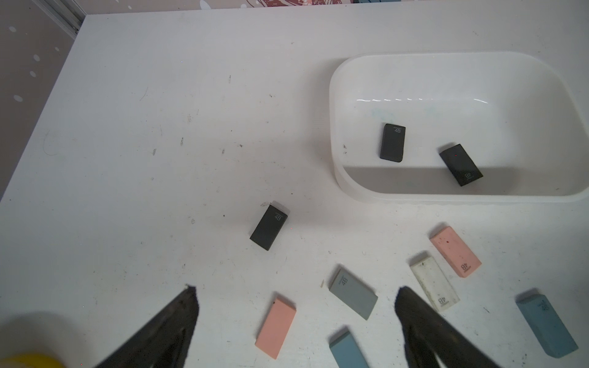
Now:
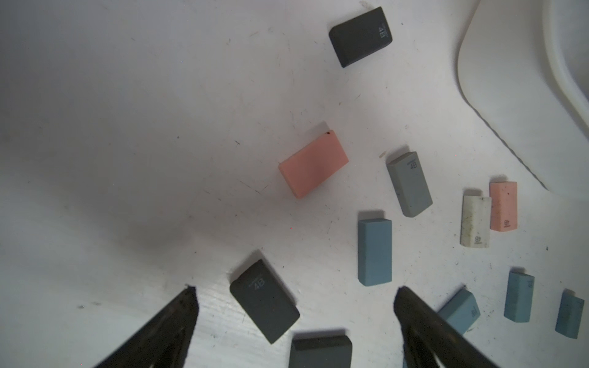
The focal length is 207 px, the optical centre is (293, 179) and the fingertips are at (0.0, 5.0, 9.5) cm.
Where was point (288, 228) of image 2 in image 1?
out of view
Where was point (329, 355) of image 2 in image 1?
out of view
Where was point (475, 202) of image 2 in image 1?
[418, 271]
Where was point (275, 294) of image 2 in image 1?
out of view
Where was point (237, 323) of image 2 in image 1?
out of view
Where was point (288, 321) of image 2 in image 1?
out of view
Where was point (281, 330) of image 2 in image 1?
out of view
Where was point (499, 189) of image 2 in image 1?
[437, 242]
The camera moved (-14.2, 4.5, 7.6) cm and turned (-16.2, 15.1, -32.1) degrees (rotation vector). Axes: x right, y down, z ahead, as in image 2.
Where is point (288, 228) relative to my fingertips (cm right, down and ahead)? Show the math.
In image 1: out of view, so can't triangulate
Depth ≈ 14.4 cm
Right of the camera ≈ -0.3 cm
Down from the camera ≈ 3.2 cm
Offset = (right, down, depth) − fingertips = (-0.3, 3.2, 14.4) − (0.0, 5.0, 9.5) = (-0.3, -1.8, 4.9) cm
Would closing now pinch that exact spot? no
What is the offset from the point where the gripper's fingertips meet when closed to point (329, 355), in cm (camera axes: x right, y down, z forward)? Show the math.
In image 1: out of view, so can't triangulate
Depth ≈ 14.5 cm
Right of the camera ≈ 2.6 cm
Down from the camera ≈ 11.6 cm
Offset = (right, down, depth) − fingertips = (2.6, 11.6, 14.5) − (0.0, 5.0, 9.5) = (2.6, 6.6, 5.0) cm
Would closing now pinch that exact spot? no
